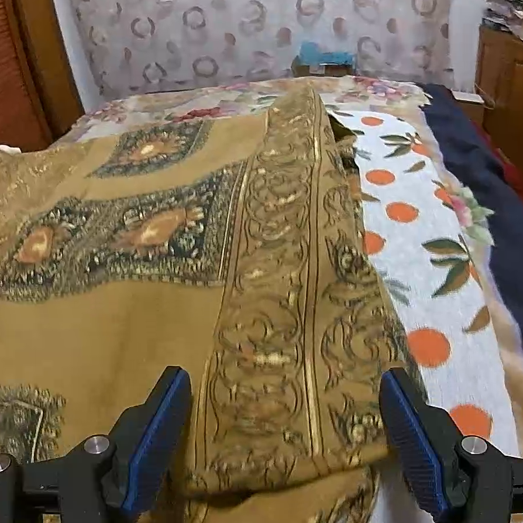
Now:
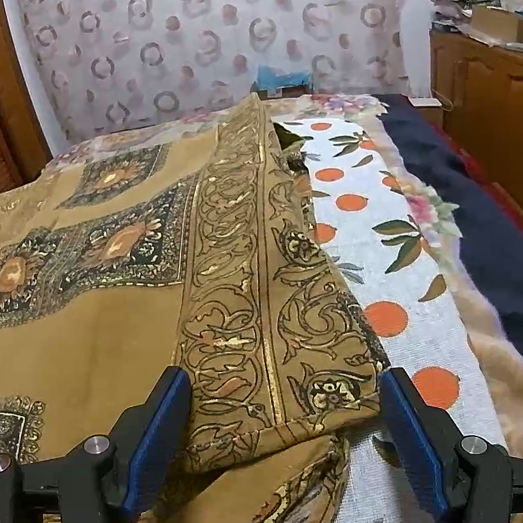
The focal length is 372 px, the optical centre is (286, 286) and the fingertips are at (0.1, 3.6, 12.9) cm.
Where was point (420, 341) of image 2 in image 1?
[459, 375]
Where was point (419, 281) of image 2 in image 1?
[464, 310]
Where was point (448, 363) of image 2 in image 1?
[484, 400]
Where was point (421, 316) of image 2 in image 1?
[463, 348]
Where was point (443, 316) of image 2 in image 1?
[484, 350]
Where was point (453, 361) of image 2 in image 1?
[489, 398]
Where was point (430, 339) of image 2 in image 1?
[470, 373]
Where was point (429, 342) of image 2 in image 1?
[468, 377]
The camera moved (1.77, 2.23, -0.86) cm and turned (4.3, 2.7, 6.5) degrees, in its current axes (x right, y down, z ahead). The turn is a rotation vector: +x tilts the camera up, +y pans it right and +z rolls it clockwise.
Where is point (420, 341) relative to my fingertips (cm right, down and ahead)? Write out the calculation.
In image 1: (459, 375)
Lens distortion: too large to triangulate
Depth by eye ~ 16.6 cm
Right of the camera ~ 6.3 cm
Down from the camera ~ 2.6 cm
Offset = (right, down, depth) - fingertips = (6.3, 2.6, 16.6) - (0.1, 3.6, 12.9) = (6.2, -1.0, 3.7) cm
Between the fingers? no
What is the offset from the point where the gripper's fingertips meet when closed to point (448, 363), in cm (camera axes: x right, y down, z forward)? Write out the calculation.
In image 1: (484, 400)
Lens distortion: too large to triangulate
Depth by eye ~ 15.6 cm
Right of the camera ~ 7.4 cm
Down from the camera ~ 3.5 cm
Offset = (right, down, depth) - fingertips = (7.4, 3.5, 15.6) - (0.1, 3.6, 12.9) = (7.3, -0.1, 2.7) cm
Between the fingers? no
